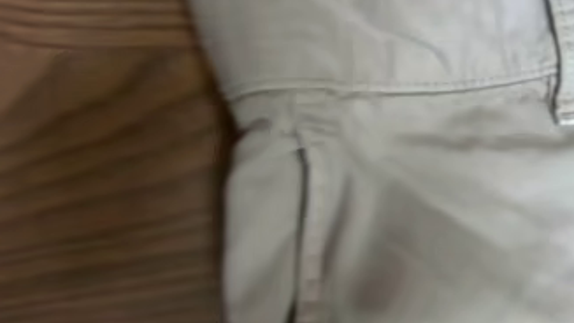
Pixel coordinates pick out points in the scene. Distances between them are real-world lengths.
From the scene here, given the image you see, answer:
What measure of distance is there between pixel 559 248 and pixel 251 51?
0.135m

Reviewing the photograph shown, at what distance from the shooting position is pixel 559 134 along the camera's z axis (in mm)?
201

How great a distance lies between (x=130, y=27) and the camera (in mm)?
197

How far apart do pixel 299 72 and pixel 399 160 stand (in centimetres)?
4.7

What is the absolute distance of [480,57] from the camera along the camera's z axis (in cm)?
19.8

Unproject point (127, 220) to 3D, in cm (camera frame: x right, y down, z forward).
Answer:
(-5.6, 2.1, 20.7)

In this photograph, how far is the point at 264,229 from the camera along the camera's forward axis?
0.203m

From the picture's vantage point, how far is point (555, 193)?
20.3cm

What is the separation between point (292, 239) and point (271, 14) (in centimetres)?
7.8

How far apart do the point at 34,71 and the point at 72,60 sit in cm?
1.3

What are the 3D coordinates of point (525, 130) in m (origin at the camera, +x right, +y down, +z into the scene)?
(0.086, -0.011, 0.201)

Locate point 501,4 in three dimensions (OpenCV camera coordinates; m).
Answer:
(0.074, -0.054, 0.196)

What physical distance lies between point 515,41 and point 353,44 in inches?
2.25

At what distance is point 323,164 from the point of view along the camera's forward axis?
0.658 ft

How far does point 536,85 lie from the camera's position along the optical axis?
0.199 m

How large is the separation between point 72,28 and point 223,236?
0.086 metres

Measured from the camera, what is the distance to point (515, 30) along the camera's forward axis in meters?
0.197

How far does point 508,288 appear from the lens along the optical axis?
0.685 ft
